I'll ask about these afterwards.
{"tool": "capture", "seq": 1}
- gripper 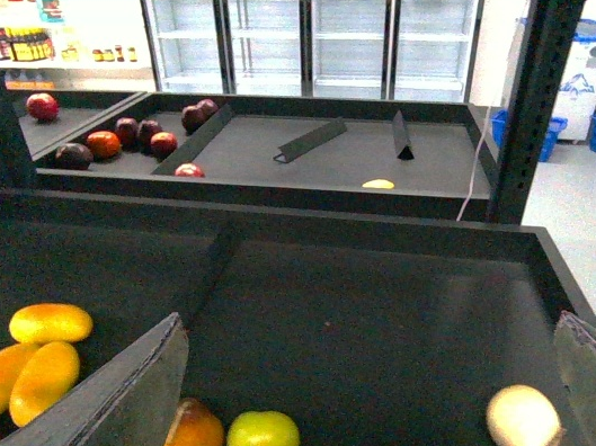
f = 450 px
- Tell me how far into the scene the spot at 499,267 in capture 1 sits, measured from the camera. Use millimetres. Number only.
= 797
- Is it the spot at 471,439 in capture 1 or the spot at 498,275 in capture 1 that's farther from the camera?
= spot at 498,275 in capture 1
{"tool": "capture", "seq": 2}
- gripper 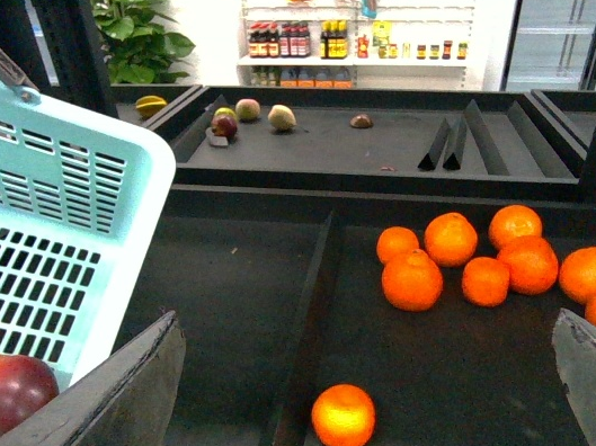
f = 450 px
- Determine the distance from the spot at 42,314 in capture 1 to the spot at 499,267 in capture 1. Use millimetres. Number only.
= 748
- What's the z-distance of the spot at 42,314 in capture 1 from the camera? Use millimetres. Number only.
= 661
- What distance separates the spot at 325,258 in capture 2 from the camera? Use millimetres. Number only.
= 749
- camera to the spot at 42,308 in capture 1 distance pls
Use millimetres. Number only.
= 673
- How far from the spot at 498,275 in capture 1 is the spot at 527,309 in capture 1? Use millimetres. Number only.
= 86
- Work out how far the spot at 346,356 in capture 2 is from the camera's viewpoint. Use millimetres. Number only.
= 654
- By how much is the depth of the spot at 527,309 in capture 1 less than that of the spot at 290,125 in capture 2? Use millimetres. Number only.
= 615
